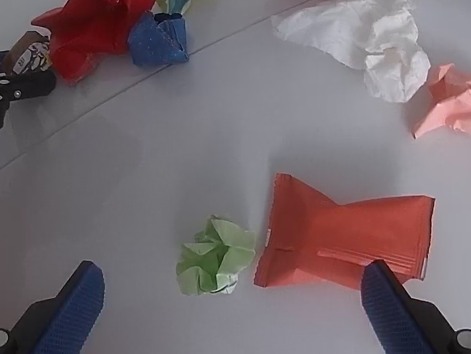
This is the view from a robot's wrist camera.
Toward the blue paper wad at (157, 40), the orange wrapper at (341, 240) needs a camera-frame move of 3.6 in left, 4.2 in up and 1.7 in forward.
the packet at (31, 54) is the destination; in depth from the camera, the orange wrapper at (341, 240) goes farther
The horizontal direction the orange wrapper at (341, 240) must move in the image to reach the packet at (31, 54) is left.
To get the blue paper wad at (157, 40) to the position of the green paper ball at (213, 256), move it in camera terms 1.3 in right, 4.5 in down and 1.4 in back.
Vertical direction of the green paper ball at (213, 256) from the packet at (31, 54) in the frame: down
